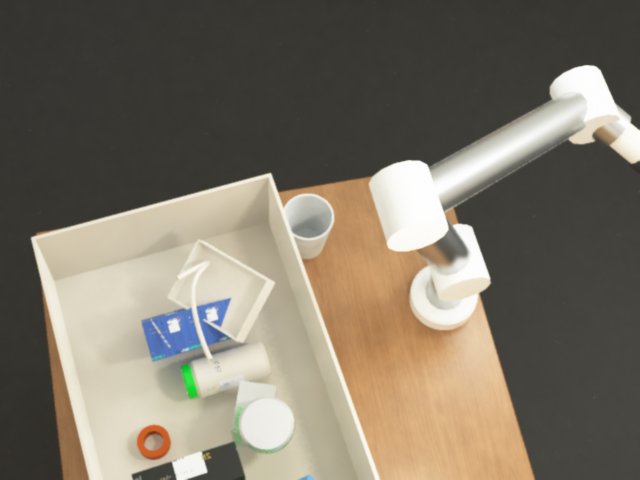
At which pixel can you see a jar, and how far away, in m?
(226,370), 1.747 m

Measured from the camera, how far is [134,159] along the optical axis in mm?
2819

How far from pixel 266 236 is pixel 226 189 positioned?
0.573 feet

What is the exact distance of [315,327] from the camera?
173.9 centimetres

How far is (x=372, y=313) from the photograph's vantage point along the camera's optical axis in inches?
73.62

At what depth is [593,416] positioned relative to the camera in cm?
256.7

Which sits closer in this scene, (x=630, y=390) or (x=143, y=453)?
(x=143, y=453)

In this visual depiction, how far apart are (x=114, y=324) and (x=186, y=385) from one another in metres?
0.19

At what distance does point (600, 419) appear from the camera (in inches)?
100.95

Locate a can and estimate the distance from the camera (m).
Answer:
[266, 424], 1.647 m

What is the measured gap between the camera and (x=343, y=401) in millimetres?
1667

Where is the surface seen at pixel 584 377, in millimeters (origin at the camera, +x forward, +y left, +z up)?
(2608, -641, -333)

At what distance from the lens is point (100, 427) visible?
1760 mm

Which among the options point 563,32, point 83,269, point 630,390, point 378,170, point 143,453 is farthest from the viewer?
point 563,32

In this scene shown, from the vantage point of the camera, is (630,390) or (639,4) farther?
(639,4)

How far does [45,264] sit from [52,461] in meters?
0.84

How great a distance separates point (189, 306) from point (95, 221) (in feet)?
0.68

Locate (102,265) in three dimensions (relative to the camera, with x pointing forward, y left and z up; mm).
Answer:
(1875, 379, -44)

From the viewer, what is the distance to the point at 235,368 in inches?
68.89
